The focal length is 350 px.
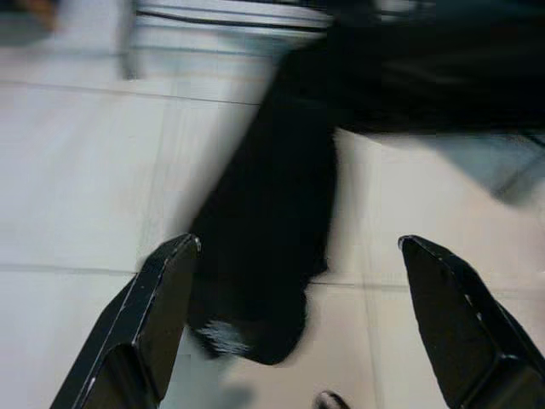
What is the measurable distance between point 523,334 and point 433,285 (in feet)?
0.08

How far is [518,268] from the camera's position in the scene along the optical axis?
0.88 metres

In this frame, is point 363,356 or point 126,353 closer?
point 126,353

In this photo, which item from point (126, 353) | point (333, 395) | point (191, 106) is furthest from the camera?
point (191, 106)

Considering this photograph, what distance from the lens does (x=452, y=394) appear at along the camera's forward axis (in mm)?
81

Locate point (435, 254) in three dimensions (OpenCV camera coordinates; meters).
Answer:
(0.043, 0.014, 0.092)

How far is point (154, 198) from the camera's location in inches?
34.20

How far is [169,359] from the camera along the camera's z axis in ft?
0.28

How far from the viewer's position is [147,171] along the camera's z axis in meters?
0.90

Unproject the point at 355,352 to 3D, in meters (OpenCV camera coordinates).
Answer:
(0.183, 0.350, 0.787)

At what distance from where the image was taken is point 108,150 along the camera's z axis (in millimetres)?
904

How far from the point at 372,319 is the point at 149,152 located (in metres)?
0.71

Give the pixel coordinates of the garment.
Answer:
(272, 247)

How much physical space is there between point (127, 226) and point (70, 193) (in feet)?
0.55

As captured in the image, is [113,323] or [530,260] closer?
[113,323]

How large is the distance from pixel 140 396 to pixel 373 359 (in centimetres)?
82.1

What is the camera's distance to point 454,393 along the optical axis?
80mm

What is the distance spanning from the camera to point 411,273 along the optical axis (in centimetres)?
10.8
